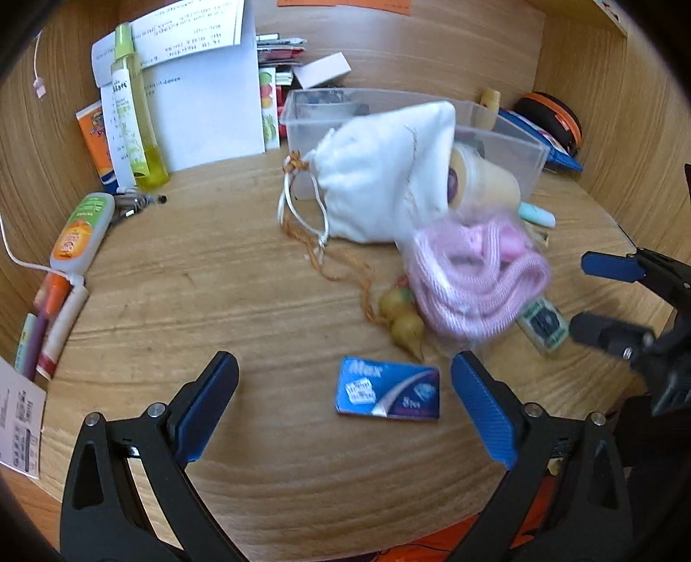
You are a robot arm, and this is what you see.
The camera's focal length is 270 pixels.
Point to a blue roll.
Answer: no blue roll visible
Compared with pixel <264, 391>, is the white drawstring pouch closer to the camera?
Answer: no
Give a pixel on the blue card packet, and its distance along the optical axis in centimeters.
Answer: <388, 394>, 11 cm
What's the camera depth reading for pixel <248, 445>? Report lengths in centimeters. Round it.
Answer: 10 cm
